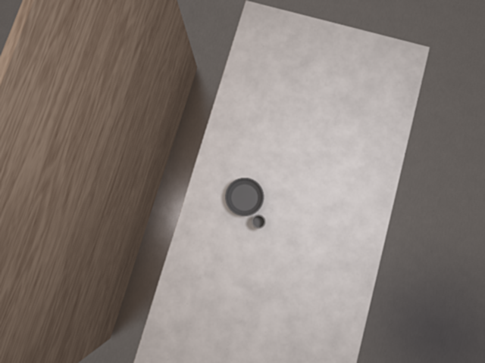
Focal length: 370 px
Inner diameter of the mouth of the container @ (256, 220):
34 mm
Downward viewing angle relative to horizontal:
82°
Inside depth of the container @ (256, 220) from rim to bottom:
33 mm
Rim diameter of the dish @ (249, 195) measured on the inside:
109 mm
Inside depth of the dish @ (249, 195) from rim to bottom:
22 mm
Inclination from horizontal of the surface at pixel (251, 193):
1°
